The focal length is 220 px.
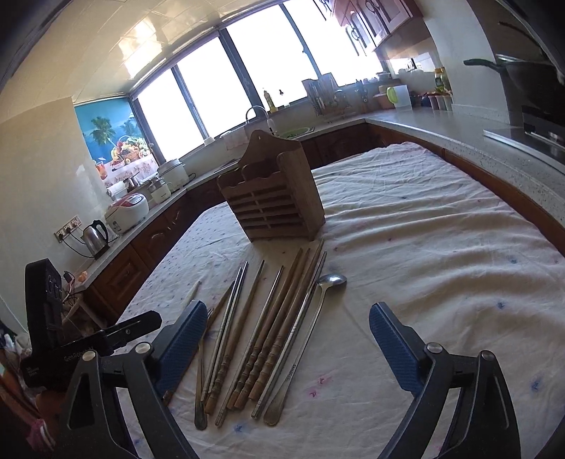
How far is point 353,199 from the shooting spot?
0.382 m

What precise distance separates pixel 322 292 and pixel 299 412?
0.400ft

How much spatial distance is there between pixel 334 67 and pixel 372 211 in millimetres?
1937

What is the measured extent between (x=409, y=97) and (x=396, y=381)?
1.360m

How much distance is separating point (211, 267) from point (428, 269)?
0.343 metres

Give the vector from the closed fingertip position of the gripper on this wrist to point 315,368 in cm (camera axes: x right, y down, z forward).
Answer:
(2.3, 6.9, 3.0)

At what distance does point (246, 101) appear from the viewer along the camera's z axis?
1.760 metres

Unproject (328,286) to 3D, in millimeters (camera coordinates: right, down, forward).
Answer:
(44, 46, 222)

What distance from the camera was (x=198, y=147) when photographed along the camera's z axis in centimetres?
200.7

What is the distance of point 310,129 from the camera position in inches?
55.88

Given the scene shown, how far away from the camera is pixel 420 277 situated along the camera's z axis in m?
0.187

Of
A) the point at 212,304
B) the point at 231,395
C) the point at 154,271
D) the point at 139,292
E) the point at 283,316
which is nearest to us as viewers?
the point at 231,395

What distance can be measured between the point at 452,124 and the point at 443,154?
0.176 m

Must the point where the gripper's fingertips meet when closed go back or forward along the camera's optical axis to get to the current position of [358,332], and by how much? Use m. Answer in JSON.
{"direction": "forward", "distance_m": 0.043}

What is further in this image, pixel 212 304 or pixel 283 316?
pixel 212 304

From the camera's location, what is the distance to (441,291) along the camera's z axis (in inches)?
6.35

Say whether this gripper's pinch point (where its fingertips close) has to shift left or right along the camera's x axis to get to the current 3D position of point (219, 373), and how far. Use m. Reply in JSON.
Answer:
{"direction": "left", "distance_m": 0.068}

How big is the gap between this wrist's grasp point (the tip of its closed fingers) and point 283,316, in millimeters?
102

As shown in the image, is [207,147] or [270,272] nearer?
[270,272]

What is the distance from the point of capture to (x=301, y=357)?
17.4cm

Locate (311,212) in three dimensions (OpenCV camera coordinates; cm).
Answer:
(3.7, -4.6, 32.5)

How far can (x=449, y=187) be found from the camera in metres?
0.286

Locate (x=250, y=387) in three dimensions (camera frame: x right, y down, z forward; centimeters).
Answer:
(-3.3, 12.8, 15.9)

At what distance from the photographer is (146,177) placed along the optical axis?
189.4 centimetres

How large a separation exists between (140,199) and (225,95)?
1346 millimetres

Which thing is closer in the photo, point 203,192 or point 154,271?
point 154,271

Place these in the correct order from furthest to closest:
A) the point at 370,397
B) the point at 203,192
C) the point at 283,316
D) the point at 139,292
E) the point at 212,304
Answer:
the point at 203,192
the point at 139,292
the point at 212,304
the point at 283,316
the point at 370,397
